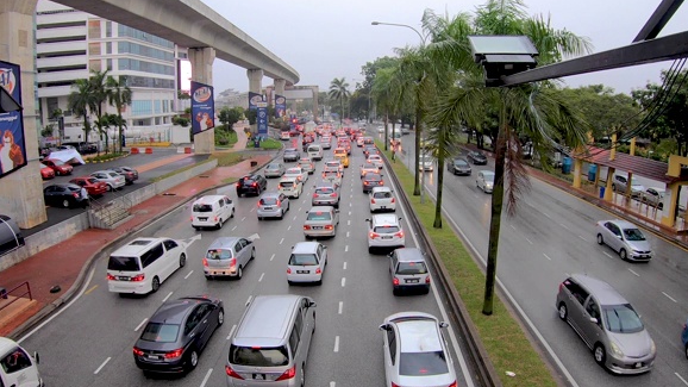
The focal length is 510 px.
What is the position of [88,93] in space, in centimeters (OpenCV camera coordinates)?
(-3165, -1240, 6208)

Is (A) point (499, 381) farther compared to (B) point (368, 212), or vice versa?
(B) point (368, 212)

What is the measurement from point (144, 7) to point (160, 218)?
676 inches

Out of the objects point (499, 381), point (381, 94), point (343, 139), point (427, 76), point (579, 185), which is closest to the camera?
point (499, 381)

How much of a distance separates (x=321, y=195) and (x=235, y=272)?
12.7 metres

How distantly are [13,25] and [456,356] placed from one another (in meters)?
23.9

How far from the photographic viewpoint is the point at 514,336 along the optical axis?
14791 mm

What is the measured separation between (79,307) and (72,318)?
96cm

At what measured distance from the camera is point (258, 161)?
195 feet

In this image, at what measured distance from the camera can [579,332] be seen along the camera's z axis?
50.0ft

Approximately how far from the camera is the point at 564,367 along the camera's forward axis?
13596mm

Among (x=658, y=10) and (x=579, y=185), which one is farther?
(x=579, y=185)

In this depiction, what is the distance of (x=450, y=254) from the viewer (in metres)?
22.6

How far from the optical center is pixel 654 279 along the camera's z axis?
69.0 ft

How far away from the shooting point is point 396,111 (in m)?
43.5

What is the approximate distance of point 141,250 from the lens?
18.6 m

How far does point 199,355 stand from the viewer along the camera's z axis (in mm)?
14010

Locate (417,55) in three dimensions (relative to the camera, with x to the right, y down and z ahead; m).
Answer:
(4.34, -8.19, 30.11)

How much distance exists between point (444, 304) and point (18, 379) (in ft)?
41.2

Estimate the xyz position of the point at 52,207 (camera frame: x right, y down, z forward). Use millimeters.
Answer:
(-17806, 873, 30652)

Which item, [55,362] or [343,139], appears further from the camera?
[343,139]

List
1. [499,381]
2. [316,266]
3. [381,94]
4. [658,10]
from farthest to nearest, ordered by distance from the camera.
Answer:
[381,94]
[316,266]
[499,381]
[658,10]

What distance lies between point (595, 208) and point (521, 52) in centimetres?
2921
